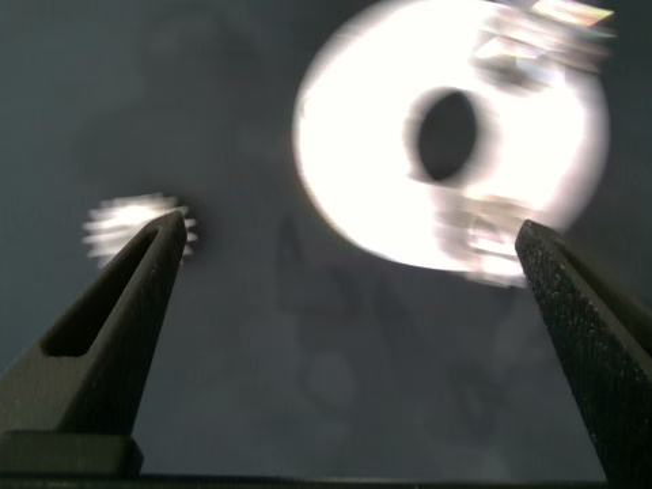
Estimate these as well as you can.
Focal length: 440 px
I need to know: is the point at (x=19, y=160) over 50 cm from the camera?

No.

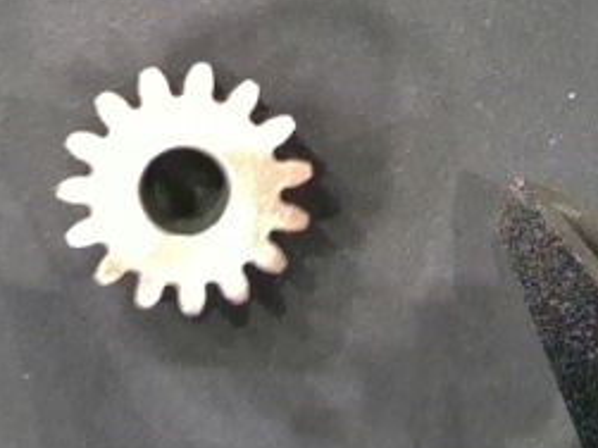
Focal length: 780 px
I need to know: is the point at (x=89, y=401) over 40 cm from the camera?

No.

